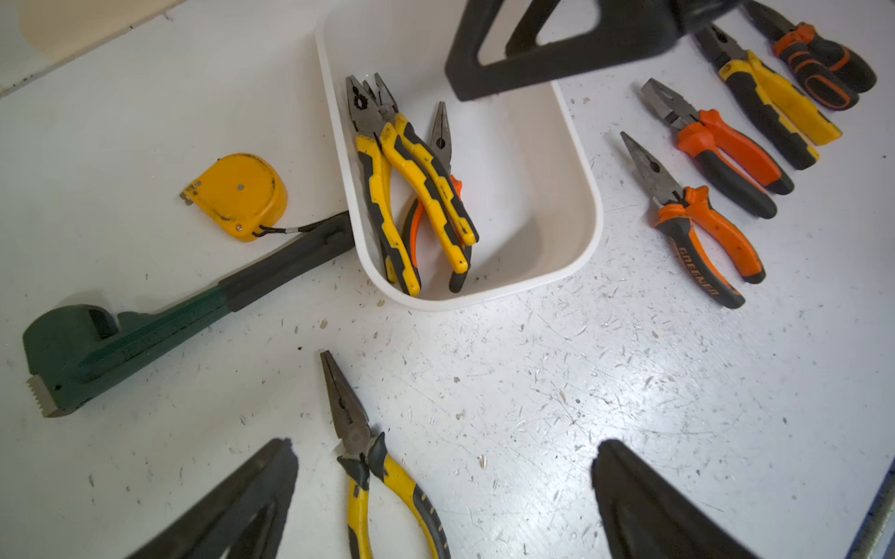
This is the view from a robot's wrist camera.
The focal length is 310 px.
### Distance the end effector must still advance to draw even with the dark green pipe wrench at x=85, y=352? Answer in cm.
About 9.8 centimeters

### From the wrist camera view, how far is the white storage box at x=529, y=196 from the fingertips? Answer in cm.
About 22.8 centimeters

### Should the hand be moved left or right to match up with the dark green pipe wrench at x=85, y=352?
Left

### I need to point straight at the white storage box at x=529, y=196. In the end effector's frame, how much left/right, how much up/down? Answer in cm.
7.4 centimeters right, 2.2 centimeters up

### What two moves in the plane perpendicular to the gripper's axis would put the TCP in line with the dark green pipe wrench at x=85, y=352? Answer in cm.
23.5 centimeters left, 4.5 centimeters down

